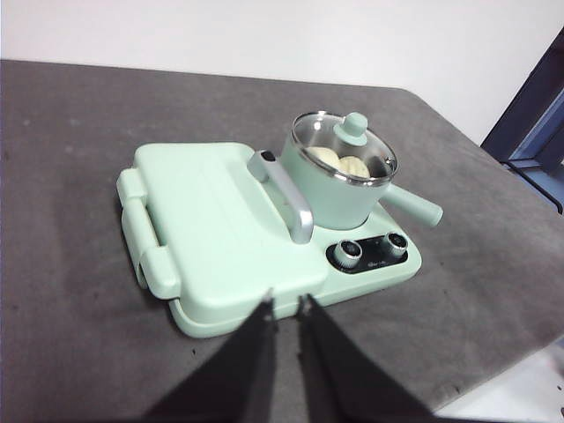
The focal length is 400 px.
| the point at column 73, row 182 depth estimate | 0.536 m. |
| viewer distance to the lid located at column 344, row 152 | 0.528 m. |
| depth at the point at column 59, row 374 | 0.365 m. |
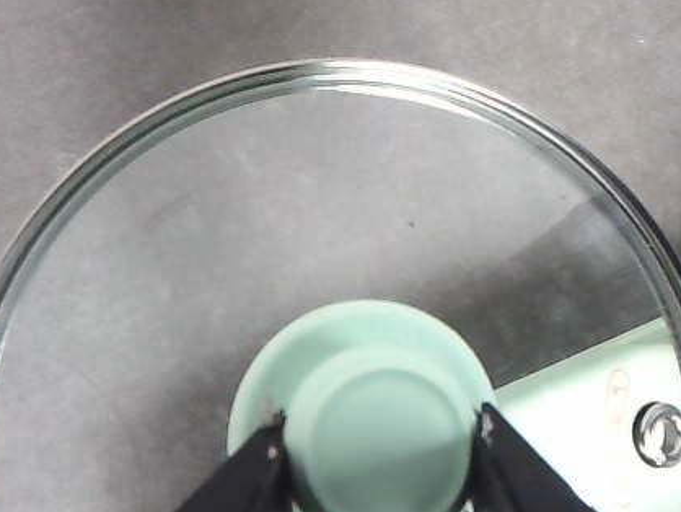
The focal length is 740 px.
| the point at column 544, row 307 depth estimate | 0.355 m. |
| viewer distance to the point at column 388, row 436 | 0.107 m. |
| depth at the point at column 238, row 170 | 0.361 m. |
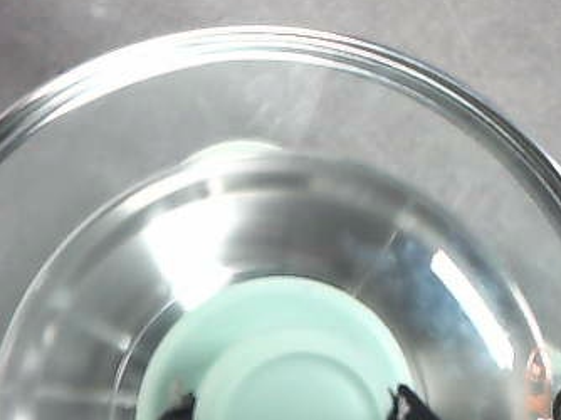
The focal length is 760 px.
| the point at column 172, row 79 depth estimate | 0.160 m. |
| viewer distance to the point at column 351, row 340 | 0.114 m. |
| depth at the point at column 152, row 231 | 0.173 m. |
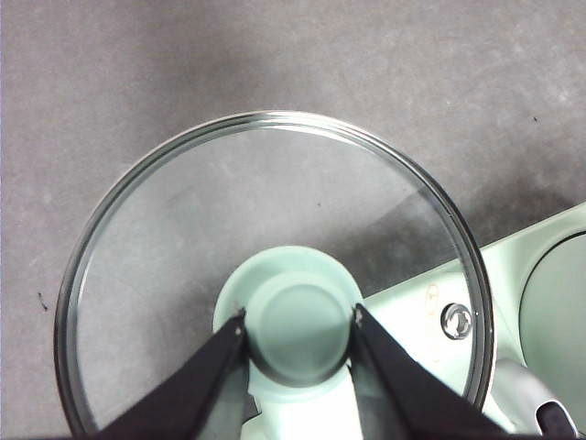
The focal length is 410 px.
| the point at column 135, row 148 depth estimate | 0.356 m. |
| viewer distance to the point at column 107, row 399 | 0.322 m. |
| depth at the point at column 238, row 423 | 0.100 m. |
